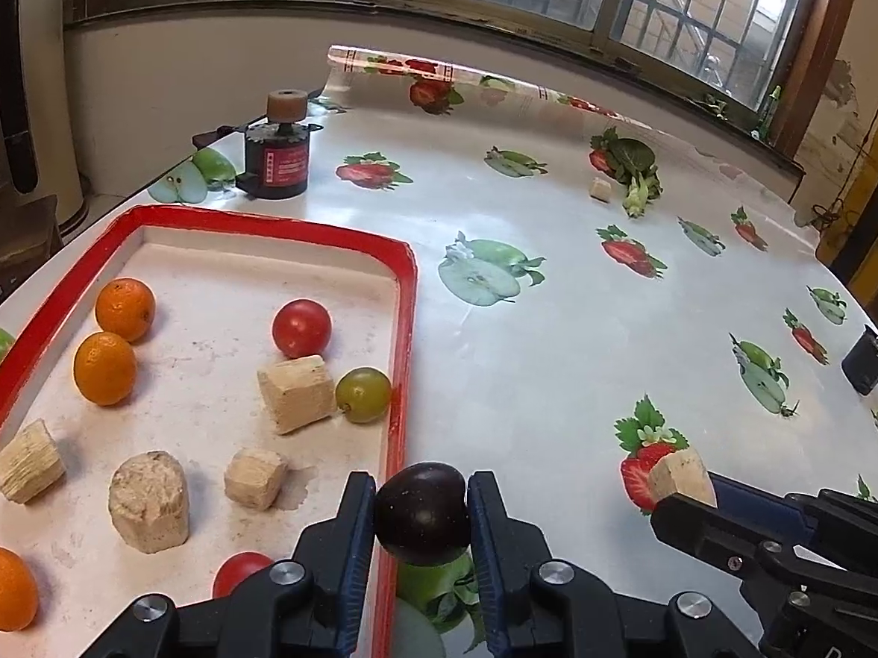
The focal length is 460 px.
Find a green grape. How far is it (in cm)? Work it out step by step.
Location: (362, 395)
Endpoints: (335, 396), (392, 396)
Apparent span = 392 - 335 = 57 px
True span ≈ 2.7 cm
Depth = focal length · true span / apparent span = 460 · 2.7 / 57 = 21.8 cm
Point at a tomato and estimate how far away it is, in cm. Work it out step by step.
Location: (301, 327)
Endpoints: (271, 333), (331, 322)
Apparent span = √((331 - 271)² + (333 - 322)²) = 61 px
True span ≈ 3.2 cm
Depth = focal length · true span / apparent span = 460 · 3.2 / 61 = 24.1 cm
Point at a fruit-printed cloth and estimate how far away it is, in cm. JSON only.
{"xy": [555, 363], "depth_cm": 28.1}
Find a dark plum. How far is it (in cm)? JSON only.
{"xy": [422, 510], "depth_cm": 10.7}
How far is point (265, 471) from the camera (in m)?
0.171
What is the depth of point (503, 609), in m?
0.072
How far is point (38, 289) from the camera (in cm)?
21.4
